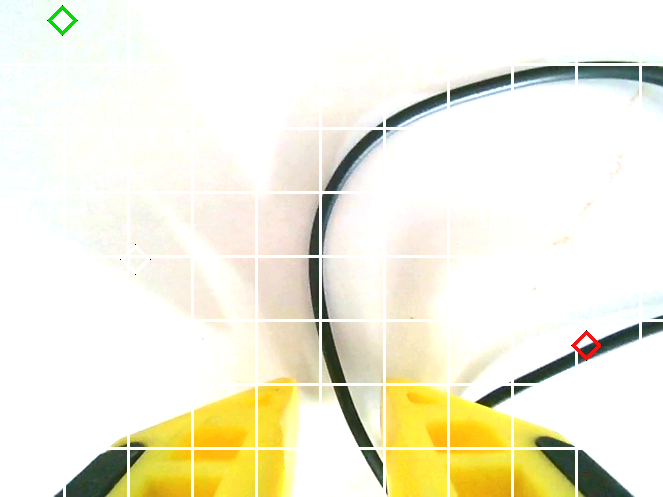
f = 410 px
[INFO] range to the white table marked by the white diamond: 3.7 inches
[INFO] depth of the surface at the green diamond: 3.3 inches
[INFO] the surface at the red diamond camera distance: 3.8 inches
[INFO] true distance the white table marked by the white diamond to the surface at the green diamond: 2.1 inches
